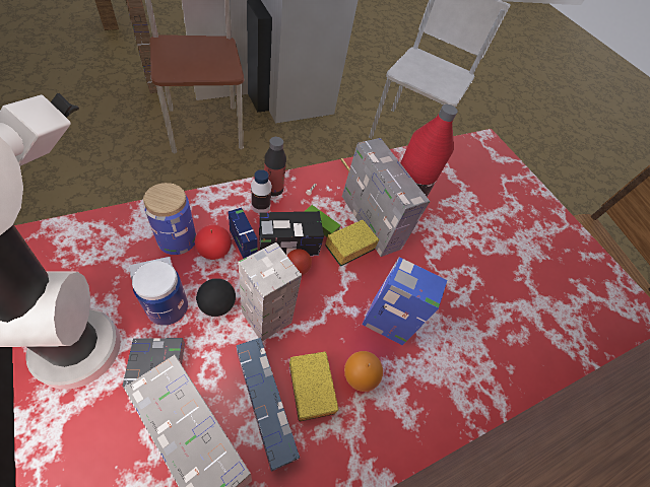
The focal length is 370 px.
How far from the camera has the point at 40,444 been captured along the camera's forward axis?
570 mm

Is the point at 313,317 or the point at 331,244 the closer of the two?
the point at 313,317

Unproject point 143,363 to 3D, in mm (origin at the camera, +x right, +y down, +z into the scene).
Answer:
(-305, 202, 630)

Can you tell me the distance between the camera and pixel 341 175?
99.2 cm

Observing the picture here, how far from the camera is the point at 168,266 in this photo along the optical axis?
0.636 m

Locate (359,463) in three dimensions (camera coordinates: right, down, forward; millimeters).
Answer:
(57, 366, 622)

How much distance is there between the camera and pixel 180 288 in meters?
0.648

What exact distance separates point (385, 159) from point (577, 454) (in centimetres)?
60.2

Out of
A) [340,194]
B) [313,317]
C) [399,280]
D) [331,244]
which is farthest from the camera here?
[340,194]

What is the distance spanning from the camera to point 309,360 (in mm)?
674

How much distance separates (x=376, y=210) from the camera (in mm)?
818

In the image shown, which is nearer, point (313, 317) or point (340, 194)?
point (313, 317)

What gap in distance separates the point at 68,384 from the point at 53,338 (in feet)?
0.539

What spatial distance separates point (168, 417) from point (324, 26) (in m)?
2.123

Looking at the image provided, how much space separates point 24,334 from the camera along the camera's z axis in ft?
1.536

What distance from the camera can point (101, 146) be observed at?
2099 millimetres

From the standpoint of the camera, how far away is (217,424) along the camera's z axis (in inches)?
16.98

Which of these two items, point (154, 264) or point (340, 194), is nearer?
point (154, 264)

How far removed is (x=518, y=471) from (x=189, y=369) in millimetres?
527

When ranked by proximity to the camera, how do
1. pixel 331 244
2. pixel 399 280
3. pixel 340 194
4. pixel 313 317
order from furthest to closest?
pixel 340 194
pixel 331 244
pixel 313 317
pixel 399 280

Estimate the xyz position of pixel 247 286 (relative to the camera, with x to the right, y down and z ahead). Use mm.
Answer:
(-125, 69, 601)

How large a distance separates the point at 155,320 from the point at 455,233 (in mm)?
704

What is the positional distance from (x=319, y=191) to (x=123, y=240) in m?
0.458
